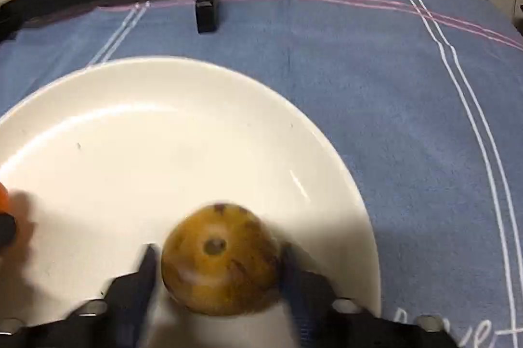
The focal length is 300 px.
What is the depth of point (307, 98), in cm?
17.7
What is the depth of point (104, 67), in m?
0.171
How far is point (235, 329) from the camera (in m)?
0.113
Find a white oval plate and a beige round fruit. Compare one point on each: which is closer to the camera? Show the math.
White oval plate: pixel (110, 154), depth ≈ 16.5 cm
Beige round fruit: pixel (219, 256), depth ≈ 9.8 cm
Comparison: 9.8 < 16.5
Closer: beige round fruit
